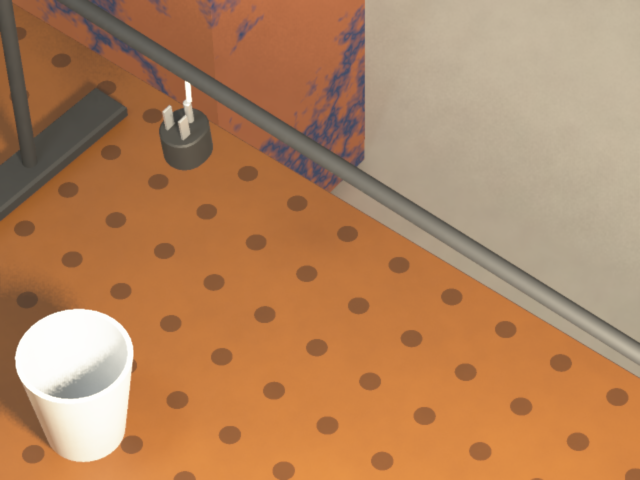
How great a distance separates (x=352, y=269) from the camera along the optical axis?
61.07 inches

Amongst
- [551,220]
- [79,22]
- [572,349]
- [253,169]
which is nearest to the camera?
[572,349]

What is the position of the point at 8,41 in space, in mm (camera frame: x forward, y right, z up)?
(1502, -198, 126)

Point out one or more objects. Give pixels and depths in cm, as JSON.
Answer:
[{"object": "charger", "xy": [185, 137], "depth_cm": 140.6}]

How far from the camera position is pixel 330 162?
1.330 m

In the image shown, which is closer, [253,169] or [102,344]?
[102,344]

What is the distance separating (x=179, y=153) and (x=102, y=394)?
0.494 feet

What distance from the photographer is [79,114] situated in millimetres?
1626

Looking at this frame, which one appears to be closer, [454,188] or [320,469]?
[320,469]

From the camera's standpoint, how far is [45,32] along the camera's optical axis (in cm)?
169.4

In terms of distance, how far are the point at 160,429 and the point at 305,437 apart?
0.091 meters

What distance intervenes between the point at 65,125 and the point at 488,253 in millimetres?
436

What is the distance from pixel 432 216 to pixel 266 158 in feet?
1.081

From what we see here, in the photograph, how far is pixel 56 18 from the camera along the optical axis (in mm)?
2590

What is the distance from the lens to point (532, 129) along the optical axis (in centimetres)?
288.1

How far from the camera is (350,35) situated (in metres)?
2.655

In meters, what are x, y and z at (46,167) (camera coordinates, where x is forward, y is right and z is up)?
(1.596, -0.185, 0.049)

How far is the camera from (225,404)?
1483 millimetres
